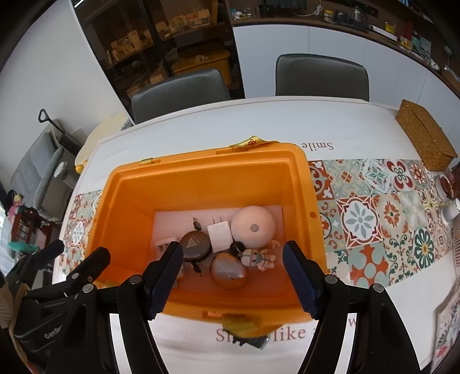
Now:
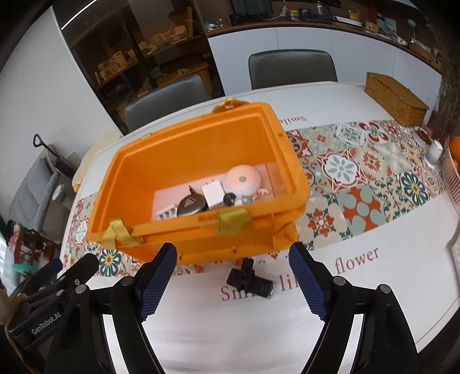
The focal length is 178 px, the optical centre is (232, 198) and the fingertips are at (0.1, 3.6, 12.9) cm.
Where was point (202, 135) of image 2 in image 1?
[214, 173]
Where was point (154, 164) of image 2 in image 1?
[156, 190]
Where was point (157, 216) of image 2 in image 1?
[156, 246]
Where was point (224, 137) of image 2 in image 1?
[241, 177]
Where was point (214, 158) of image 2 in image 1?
[225, 193]
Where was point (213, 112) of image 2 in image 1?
[231, 150]
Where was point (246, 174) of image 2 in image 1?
[260, 221]
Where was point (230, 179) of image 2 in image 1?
[240, 224]
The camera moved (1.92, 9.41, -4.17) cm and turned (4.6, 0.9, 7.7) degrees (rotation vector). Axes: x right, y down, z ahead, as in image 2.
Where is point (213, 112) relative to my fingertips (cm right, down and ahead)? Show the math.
Match in image 1: (231, 150)
Lens distortion: too large to triangulate
Estimated depth ≈ 25.8 cm
Right of the camera ≈ -3.1 cm
Down from the camera ≈ -13.6 cm
From the fingertips = (right, down, depth) - fingertips = (-3.1, -13.6, 25.8) - (0.1, 3.6, 12.9) = (-3.2, -17.2, 12.9) cm
Is that point where the fingertips would close? no
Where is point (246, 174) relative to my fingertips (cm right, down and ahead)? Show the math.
Match in image 1: (260, 221)
Lens distortion: small
With the camera's turn undone = (260, 221) rotated by (-4.6, -0.9, -7.7) degrees = (261, 232)
Disparity in y = 232 - 174 = 58 px
Pixels from centre = 232 - 198 = 34 px
Depth = (focal length × move down - pixels from centre × move ahead) / disparity = (178 × 9.41 - 34 × (-4.17)) / 58 = (1674.98 - (-141.78)) / 58 = 1816.76 / 58 = 31.3 cm
Right of the camera = (x - centre x) × depth / focal length = (246 - 232) × 31.3 / 178 = 2.5 cm
Down from the camera = (y - centre y) × depth / focal length = (174 - 198) × 31.3 / 178 = -4.2 cm
From the fingertips = (right, down, depth) - fingertips = (2.5, -4.2, 31.3) - (0.1, 3.6, 12.9) = (2.4, -7.8, 18.4) cm
Is that point where the fingertips would close? no
